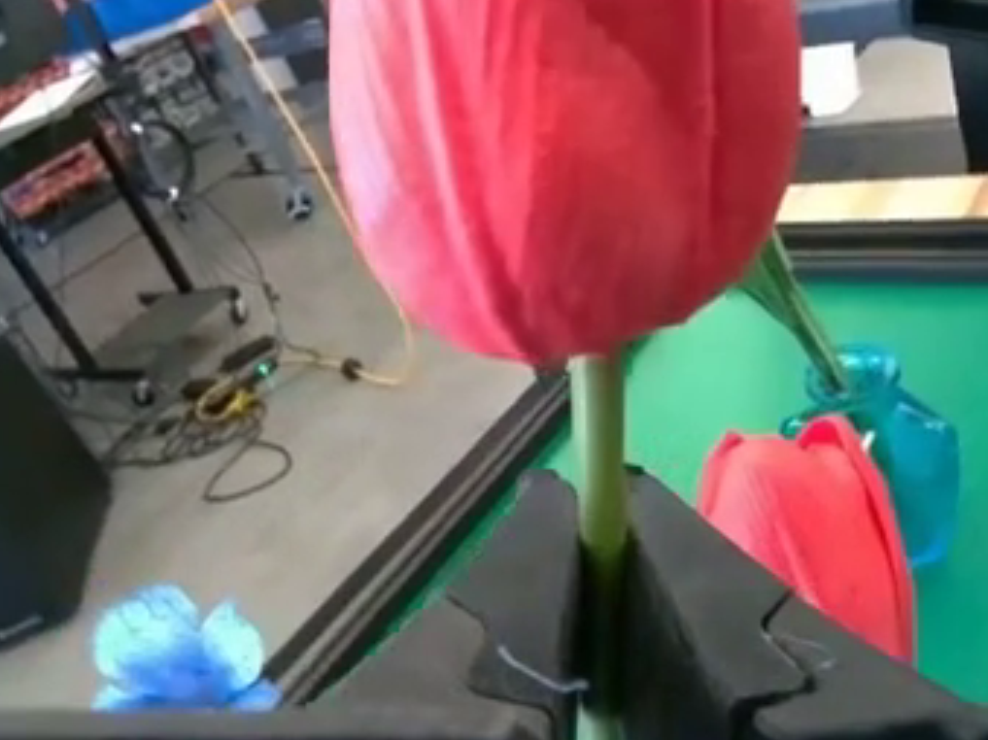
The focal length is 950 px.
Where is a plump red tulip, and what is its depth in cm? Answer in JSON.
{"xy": [563, 65], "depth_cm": 7.5}
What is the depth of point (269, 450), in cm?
270.8
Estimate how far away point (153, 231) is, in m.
3.580
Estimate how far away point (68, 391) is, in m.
3.492
